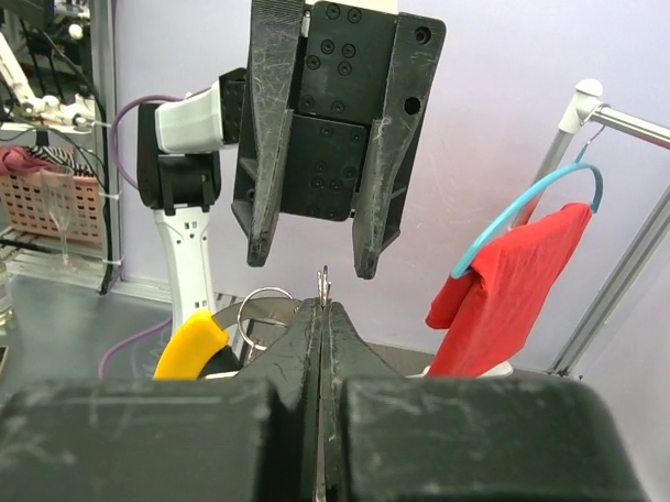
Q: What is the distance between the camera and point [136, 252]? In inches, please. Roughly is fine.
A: 34 inches
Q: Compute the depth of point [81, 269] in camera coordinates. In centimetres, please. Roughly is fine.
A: 89 centimetres
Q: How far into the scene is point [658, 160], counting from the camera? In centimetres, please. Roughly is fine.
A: 77 centimetres
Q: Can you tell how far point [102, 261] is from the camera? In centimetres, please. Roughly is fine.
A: 85 centimetres
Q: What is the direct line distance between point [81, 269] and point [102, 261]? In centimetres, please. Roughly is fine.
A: 8 centimetres
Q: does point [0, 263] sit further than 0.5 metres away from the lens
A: yep
